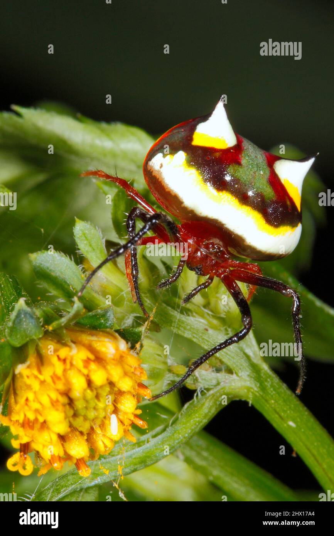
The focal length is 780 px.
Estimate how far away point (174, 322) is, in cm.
4.4
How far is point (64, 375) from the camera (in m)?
0.040
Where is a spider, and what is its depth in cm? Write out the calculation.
Pixel: (218, 215)
Edges: (189, 121), (297, 393)
Size in the image = sqrt((297 - 189)**2 + (393 - 121)**2) = 293 px
True size ~ 1.7 cm
Depth = focal length * true size / size in the image = 780 * 1.7 / 293 = 4.5 cm
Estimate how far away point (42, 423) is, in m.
0.040
